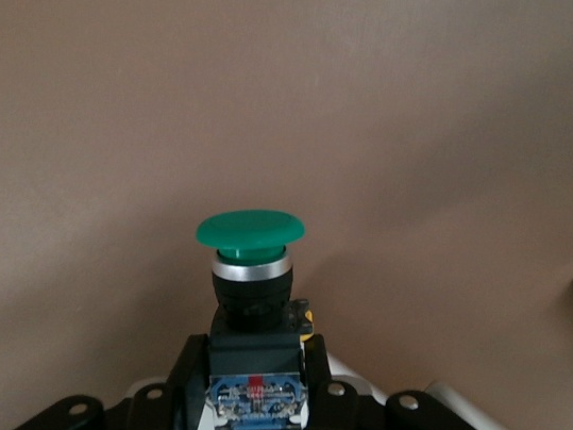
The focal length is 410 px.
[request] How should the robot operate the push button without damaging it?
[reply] Press straight down on the middle of its top with gentle force, then let go.
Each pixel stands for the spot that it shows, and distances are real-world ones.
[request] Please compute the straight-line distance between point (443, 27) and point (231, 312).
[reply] 25.6 centimetres.
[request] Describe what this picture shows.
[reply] A green mushroom-style push button with a silver ring sits on a black base between black gripper parts, in front of a plain brownish surface.
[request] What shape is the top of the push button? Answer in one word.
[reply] Round
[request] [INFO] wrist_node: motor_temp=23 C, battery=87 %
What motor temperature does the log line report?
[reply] 23 C
